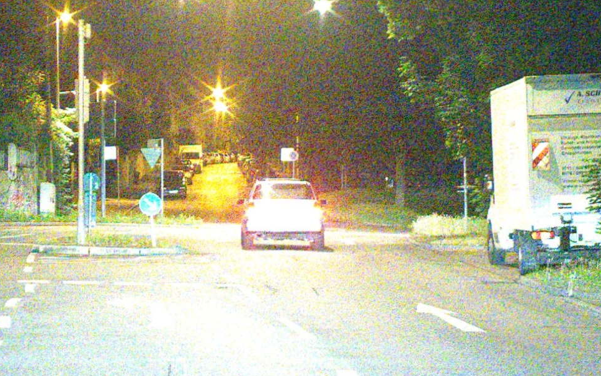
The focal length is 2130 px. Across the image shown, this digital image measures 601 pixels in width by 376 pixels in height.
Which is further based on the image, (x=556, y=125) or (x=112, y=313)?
(x=556, y=125)

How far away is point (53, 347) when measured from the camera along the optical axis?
18.5 metres

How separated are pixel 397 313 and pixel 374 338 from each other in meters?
4.05

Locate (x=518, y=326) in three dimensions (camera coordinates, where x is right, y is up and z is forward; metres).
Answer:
(2.32, -1.47, 22.66)

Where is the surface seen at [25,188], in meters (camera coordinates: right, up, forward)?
(-9.41, -0.02, 72.58)

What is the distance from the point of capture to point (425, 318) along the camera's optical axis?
2306 centimetres

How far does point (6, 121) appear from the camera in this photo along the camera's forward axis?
7252 cm

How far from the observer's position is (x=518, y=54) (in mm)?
42550

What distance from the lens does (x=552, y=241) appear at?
33203mm

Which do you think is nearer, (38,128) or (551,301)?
(551,301)

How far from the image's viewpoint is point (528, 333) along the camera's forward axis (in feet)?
70.8

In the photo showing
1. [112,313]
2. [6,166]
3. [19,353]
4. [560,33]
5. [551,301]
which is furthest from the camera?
[6,166]

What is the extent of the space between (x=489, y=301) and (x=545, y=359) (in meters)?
8.75

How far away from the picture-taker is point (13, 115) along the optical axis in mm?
73705

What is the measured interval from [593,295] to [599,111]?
5.23 metres

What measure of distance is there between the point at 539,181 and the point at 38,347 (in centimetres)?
1537

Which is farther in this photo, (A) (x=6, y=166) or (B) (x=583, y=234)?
(A) (x=6, y=166)

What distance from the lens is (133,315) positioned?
22685 millimetres

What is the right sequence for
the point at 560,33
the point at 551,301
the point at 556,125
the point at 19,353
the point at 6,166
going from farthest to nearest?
1. the point at 6,166
2. the point at 560,33
3. the point at 556,125
4. the point at 551,301
5. the point at 19,353

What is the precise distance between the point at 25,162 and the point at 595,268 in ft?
146

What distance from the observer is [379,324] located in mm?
22442

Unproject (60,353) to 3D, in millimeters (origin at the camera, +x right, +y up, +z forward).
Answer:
(-2025, -1385, 17890)

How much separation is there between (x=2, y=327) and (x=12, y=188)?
51.7 meters
